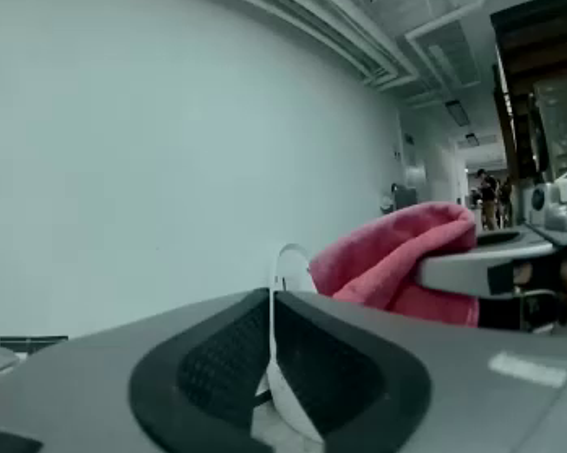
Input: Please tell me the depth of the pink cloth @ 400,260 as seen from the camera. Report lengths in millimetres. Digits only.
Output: 175
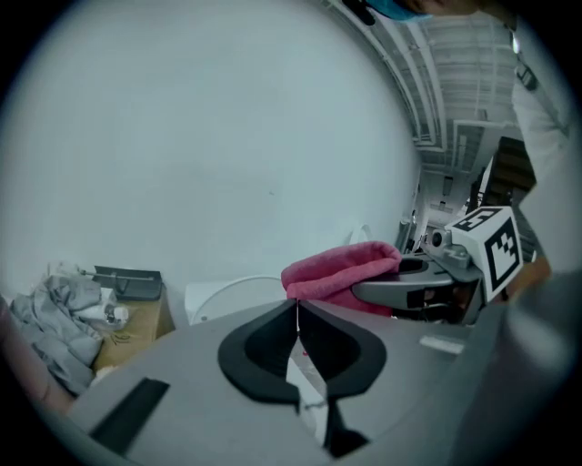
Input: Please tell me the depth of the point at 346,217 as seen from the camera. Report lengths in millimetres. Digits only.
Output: 887
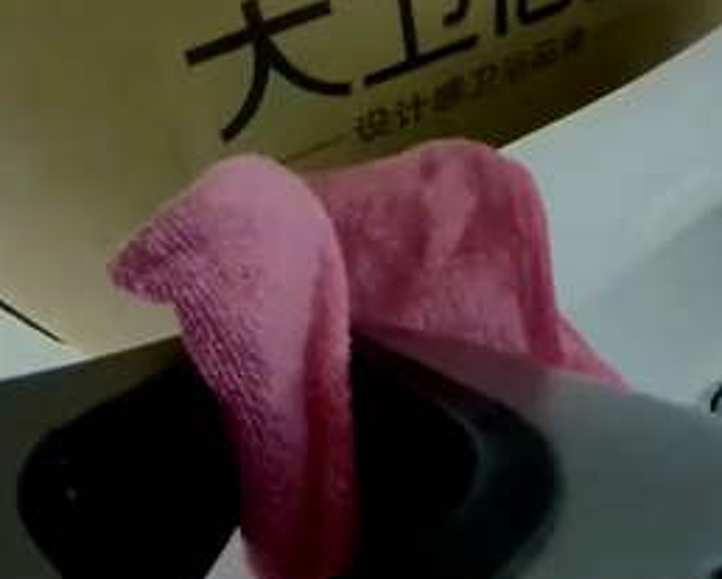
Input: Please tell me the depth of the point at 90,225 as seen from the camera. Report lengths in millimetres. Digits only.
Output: 238
